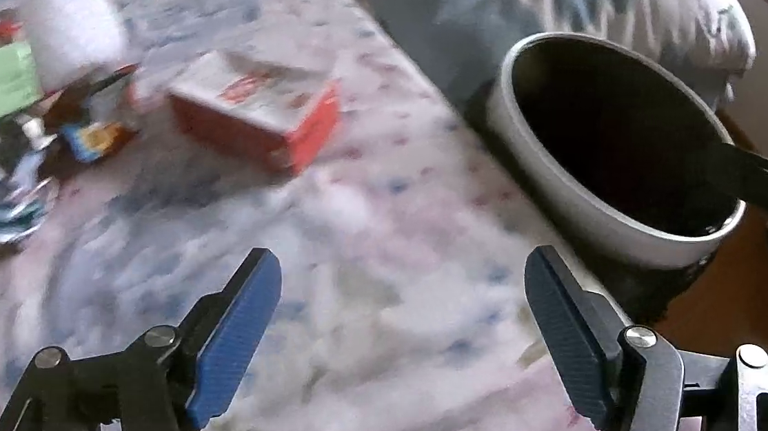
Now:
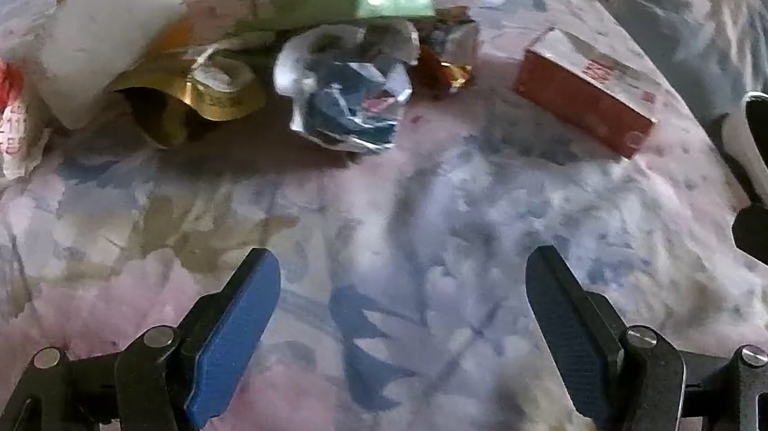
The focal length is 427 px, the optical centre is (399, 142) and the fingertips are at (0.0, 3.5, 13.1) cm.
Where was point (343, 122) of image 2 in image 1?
out of view
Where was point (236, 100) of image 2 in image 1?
out of view
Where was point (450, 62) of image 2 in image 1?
[101, 125]
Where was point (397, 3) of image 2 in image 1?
out of view
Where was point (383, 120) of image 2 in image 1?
[22, 209]
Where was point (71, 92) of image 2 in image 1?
out of view
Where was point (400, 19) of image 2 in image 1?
[11, 116]
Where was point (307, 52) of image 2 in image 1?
out of view
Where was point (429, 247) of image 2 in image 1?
[66, 319]
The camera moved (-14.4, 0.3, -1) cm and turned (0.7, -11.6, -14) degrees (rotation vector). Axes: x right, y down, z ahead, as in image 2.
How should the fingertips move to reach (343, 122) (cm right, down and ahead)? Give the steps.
Match in image 1: out of view, so can't triangulate
Estimated depth: about 17.5 cm
Right of the camera = (x - centre x) * depth / focal length = (343 - 399) * 17.5 / 427 = -2.3 cm
Down from the camera = (y - centre y) * depth / focal length = (122 - 142) * 17.5 / 427 = -0.8 cm
From the fingertips = (right, down, depth) - fingertips = (-2.3, -0.8, 17.5) - (0.0, 3.5, 13.1) = (-2.3, -4.3, 4.4) cm
If I closed now, would that point be between the fingertips? no
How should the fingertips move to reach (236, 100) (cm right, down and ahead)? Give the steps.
Match in image 1: out of view, so can't triangulate
Estimated depth: about 16.3 cm
Right of the camera: about -6.6 cm
Down from the camera: about -1.7 cm
From the fingertips = (right, down, depth) - fingertips = (-6.6, -1.7, 16.3) - (0.0, 3.5, 13.1) = (-6.6, -5.2, 3.2) cm
If I closed now, would that point be between the fingertips? no
